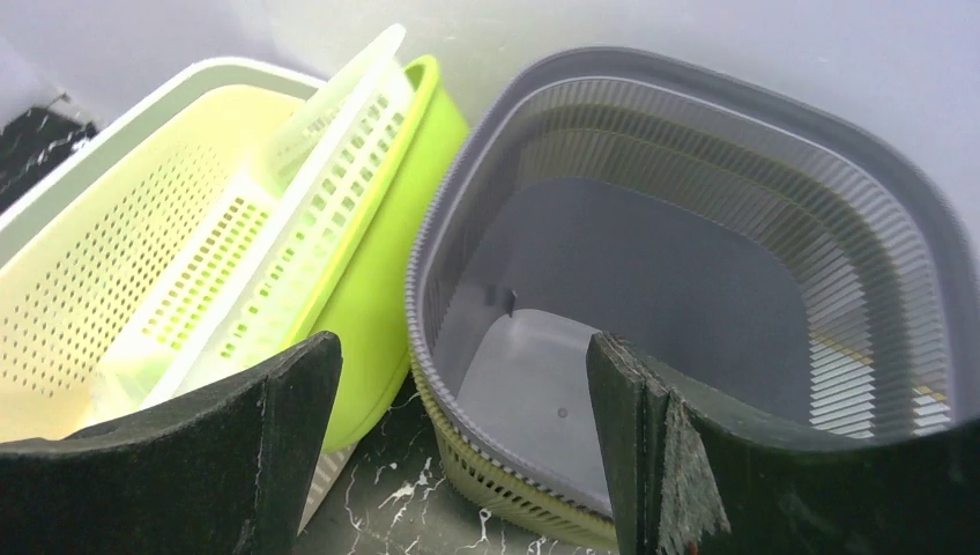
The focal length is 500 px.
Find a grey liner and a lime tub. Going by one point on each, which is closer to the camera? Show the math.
Grey liner: at (693, 231), depth ≈ 37.6 cm
Lime tub: at (381, 278), depth ≈ 25.7 cm
Depths: 25.7 < 37.6
Closer: lime tub
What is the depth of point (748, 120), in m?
0.295
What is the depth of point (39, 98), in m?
0.648
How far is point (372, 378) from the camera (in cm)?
26.4
